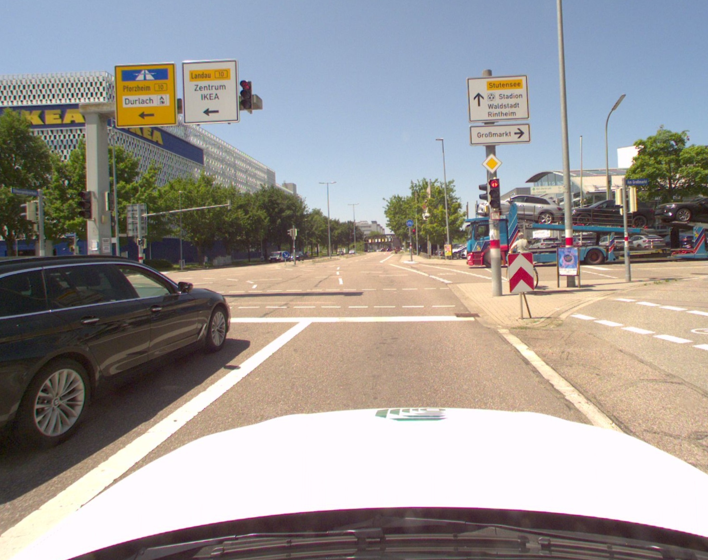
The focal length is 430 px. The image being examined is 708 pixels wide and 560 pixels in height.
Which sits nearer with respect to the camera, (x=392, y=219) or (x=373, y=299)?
(x=373, y=299)

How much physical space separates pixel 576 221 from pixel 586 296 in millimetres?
13425

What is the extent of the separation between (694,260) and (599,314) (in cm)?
1905

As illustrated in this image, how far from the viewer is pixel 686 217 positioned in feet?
69.0

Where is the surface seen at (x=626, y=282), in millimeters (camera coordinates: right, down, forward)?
(9141, 92, 13519)

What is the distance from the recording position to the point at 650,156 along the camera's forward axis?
77.6ft

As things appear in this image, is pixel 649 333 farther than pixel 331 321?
No

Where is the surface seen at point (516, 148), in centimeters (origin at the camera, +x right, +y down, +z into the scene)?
(453, -360, 1128)

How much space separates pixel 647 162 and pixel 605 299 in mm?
18469

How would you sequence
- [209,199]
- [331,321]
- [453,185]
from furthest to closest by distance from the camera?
[453,185] → [209,199] → [331,321]

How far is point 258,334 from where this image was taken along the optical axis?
796 cm

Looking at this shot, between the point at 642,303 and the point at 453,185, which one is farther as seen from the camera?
the point at 453,185

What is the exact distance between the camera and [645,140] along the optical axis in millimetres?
24484

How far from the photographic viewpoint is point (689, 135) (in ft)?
76.9

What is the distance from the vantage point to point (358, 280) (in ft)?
61.9

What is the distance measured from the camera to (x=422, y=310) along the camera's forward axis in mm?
9945

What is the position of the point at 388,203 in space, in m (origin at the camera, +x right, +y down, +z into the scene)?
(6.12, -12.76, 71.88)

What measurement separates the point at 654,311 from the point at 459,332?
460 cm

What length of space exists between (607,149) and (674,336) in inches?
921

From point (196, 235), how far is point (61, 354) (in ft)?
211

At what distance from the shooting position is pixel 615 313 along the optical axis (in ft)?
27.7

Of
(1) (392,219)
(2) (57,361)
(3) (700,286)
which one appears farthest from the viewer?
(1) (392,219)

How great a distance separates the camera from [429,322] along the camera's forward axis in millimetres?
8390
